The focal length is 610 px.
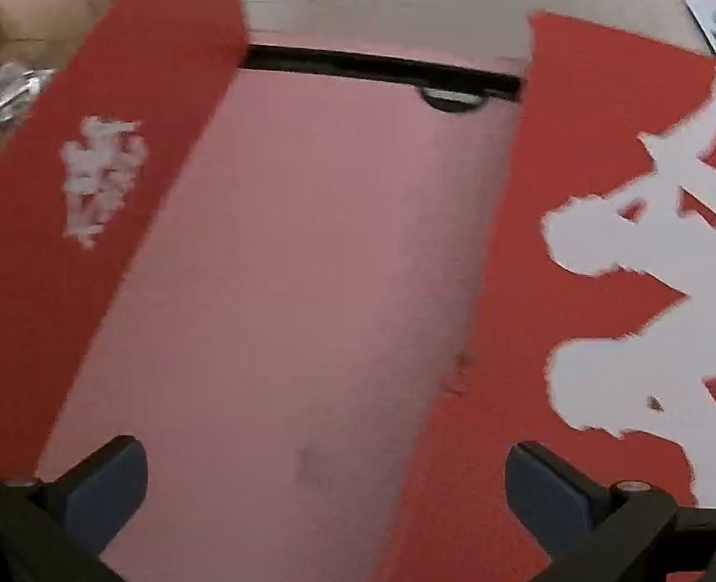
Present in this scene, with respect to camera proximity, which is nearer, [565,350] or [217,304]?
[565,350]

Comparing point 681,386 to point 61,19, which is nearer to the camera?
point 681,386

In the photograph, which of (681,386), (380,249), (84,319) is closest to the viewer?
(681,386)

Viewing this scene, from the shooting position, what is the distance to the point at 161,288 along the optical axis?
0.993 feet

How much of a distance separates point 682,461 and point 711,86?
0.725ft

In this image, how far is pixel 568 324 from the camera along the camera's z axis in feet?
0.779

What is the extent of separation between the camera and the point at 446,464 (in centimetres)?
21.2

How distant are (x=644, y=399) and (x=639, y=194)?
101 millimetres

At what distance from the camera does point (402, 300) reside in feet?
0.969

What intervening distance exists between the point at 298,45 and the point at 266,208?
136mm

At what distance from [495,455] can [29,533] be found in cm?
17.3

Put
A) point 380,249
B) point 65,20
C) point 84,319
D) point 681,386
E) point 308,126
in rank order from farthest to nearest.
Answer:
point 65,20, point 308,126, point 380,249, point 84,319, point 681,386

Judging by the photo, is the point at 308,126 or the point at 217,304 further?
the point at 308,126

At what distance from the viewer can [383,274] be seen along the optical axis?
30.2cm

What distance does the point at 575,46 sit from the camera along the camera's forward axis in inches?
12.55

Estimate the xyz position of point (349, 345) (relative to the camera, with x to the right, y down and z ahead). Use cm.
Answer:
(-0.4, 2.5, 28.5)

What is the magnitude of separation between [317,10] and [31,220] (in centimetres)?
71.6

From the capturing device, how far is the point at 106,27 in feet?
0.772

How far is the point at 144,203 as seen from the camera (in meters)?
0.306

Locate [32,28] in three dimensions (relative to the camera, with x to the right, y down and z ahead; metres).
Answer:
(-0.254, -0.210, 0.409)

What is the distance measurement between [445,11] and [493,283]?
69.7 centimetres

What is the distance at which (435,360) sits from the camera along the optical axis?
11.01 inches

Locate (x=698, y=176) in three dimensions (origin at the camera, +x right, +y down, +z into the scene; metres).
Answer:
(0.170, -0.057, 0.272)
